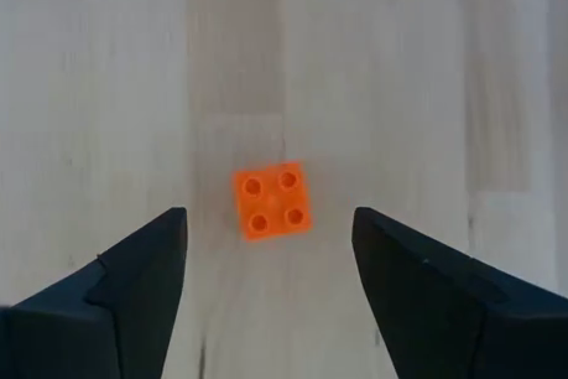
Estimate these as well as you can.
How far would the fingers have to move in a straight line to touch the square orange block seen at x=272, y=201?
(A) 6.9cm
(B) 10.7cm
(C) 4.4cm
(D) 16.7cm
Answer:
A
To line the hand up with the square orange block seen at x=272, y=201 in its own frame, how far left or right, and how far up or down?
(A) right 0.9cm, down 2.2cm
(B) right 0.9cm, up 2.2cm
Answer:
A
